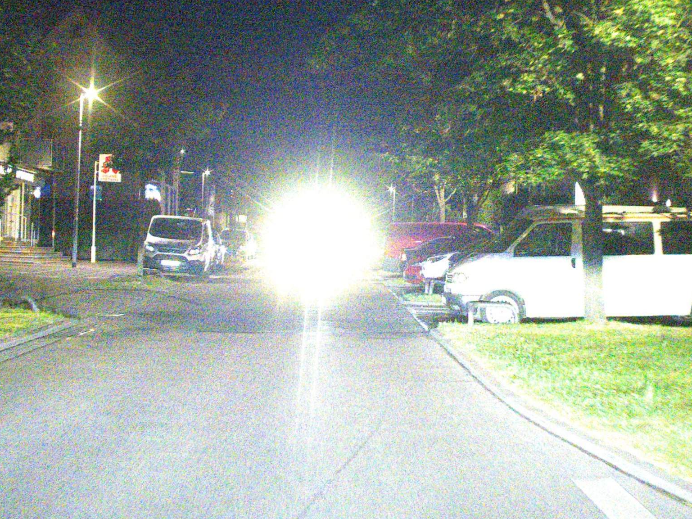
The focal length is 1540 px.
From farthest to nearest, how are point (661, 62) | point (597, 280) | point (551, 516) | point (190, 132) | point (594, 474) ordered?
1. point (190, 132)
2. point (597, 280)
3. point (661, 62)
4. point (594, 474)
5. point (551, 516)

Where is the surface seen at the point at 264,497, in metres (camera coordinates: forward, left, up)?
(8.96, 0.47, -1.37)

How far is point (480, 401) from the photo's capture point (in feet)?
45.7

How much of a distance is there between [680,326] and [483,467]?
1329 cm

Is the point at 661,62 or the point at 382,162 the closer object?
the point at 661,62

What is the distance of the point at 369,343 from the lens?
21723 millimetres

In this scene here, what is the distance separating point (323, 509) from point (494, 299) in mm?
15928

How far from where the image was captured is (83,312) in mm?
27853

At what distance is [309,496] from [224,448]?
6.92 ft

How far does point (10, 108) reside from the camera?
20.8 meters

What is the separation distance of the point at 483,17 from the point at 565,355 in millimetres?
5601

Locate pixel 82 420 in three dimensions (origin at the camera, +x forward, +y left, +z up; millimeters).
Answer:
(12321, 2103, -1273)

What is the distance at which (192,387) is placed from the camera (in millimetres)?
15021

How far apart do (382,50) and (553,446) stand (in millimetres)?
13657

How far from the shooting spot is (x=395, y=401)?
1392 centimetres

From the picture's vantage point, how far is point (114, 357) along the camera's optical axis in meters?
18.6

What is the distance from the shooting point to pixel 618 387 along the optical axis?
14469 mm

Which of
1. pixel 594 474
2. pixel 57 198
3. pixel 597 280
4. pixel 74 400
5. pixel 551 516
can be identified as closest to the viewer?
pixel 551 516

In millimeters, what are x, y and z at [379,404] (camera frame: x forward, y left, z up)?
(13579, -295, -1272)

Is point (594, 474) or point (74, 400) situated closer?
point (594, 474)

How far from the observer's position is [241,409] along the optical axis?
44.0 ft

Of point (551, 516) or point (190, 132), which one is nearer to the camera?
point (551, 516)

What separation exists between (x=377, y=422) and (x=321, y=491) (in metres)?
3.27
